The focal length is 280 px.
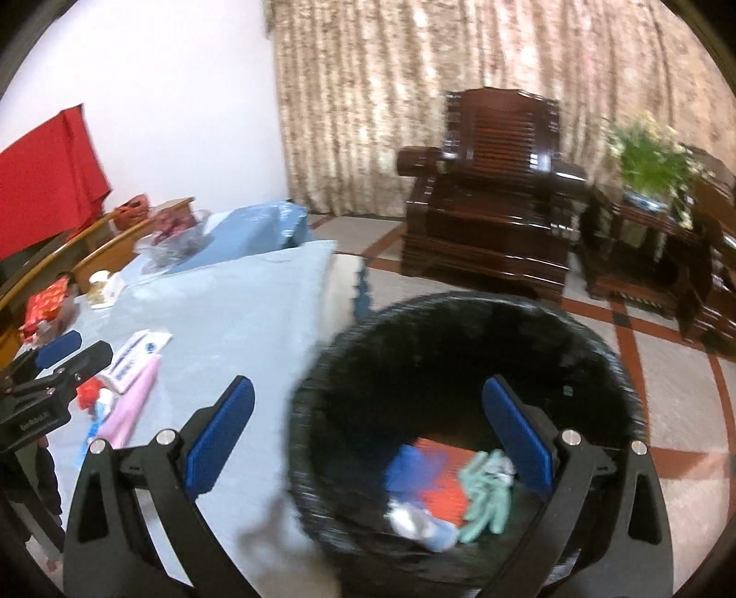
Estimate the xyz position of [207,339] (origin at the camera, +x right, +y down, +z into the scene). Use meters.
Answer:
(-0.234, 0.056, 0.358)

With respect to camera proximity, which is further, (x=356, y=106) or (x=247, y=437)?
(x=356, y=106)

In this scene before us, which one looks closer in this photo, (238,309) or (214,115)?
(238,309)

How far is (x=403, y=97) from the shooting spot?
159.1 centimetres

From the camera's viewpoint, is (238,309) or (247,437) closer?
(247,437)

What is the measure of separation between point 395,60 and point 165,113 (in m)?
1.624

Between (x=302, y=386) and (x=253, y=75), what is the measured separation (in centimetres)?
260.7

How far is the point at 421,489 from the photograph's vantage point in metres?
0.332

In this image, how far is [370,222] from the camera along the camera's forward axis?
2092mm

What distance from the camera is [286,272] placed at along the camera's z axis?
1.509 ft

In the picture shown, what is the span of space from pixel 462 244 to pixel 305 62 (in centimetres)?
203.5

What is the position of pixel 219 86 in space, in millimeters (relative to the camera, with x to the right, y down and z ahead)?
(-1148, -1637, 1448)

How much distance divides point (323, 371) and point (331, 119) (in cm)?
225.5

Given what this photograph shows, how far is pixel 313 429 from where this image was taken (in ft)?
0.702

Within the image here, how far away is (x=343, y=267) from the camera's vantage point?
52.3cm

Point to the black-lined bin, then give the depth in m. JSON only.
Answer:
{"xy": [460, 368], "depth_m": 0.354}

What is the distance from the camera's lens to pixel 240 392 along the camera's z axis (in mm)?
93

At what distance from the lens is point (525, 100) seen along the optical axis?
1.116 m
